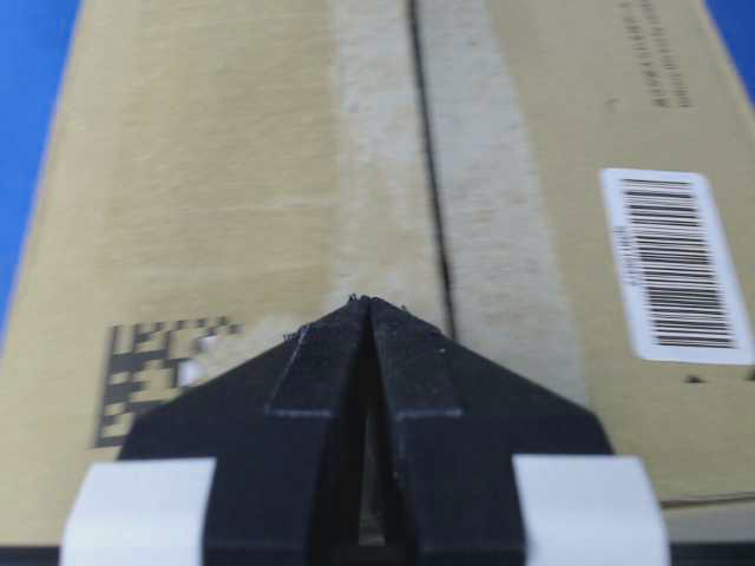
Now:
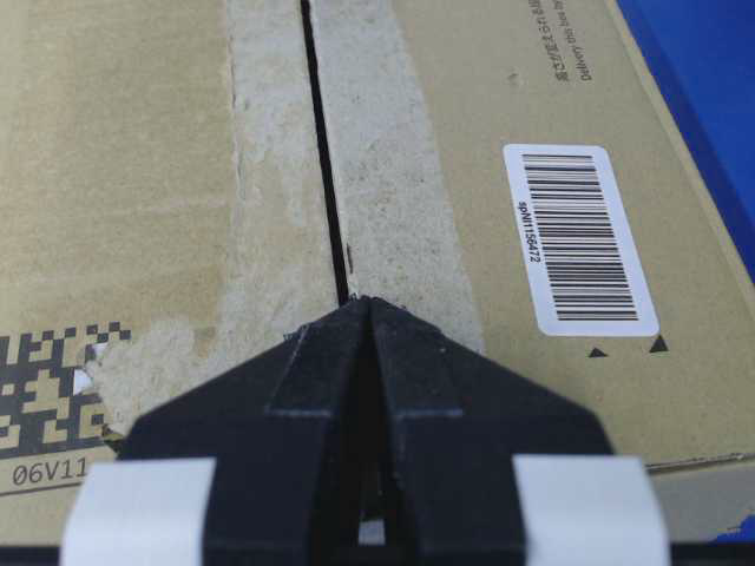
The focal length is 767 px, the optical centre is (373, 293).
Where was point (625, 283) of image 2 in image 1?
[720, 311]
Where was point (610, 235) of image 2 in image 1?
[705, 262]
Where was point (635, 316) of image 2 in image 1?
[730, 344]
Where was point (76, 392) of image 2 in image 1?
[186, 383]
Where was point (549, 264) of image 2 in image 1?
[645, 289]
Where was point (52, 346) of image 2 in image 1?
[163, 337]
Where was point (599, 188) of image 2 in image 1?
[696, 215]
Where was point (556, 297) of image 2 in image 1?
[652, 322]
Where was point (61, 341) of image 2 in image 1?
[172, 333]
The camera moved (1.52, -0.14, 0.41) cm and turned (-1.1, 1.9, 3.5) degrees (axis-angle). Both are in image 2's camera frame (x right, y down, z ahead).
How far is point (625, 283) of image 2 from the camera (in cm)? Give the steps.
In image 1: (720, 311)
Lens distortion: small
With the camera's turn undone = (720, 311) rotated by (1.1, -1.9, -3.5) degrees = (690, 276)
Disparity in x = 690 - 625 = 65 px
Pixels from centre = 690 - 373 = 317 px
Depth = (focal length · move right - pixels from centre · move ahead) / disparity = (767 · 1.52 - 317 · 0.41) / 65 = (1165.84 - 129.97) / 65 = 1035.87 / 65 = 15.9 cm
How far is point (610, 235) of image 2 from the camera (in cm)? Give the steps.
In image 1: (705, 262)
Lens distortion: small
With the camera's turn undone = (705, 262) rotated by (1.1, -1.9, -3.5) degrees = (673, 229)
Disparity in x = 673 - 610 = 63 px
Pixels from centre = 673 - 373 = 300 px
Depth = (focal length · move right - pixels from centre · move ahead) / disparity = (767 · 1.52 - 300 · 0.41) / 63 = (1165.84 - 123) / 63 = 1042.84 / 63 = 16.6 cm
